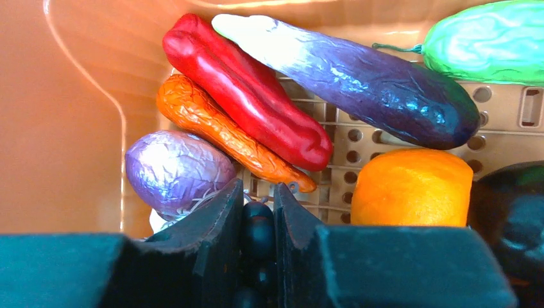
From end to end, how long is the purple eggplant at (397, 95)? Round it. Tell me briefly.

Looks like 0.17 m.

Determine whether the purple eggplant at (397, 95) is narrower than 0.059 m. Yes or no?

yes

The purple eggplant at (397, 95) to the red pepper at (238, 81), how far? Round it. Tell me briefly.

Around 0.10 m.

